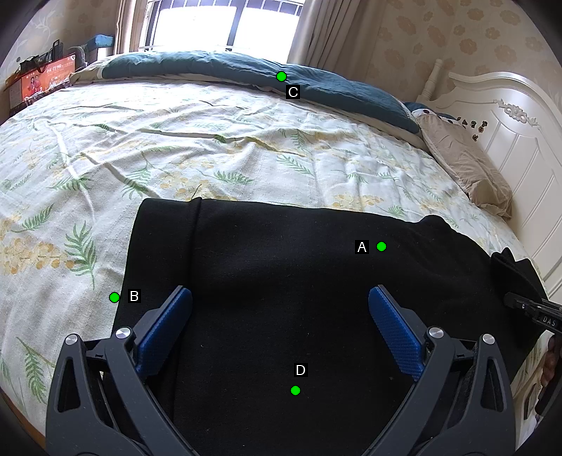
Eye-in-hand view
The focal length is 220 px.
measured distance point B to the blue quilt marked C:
72 centimeters
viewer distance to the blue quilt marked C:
58 centimeters
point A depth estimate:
14 centimeters
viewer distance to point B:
9 centimeters
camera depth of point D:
8 centimeters
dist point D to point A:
11 centimeters
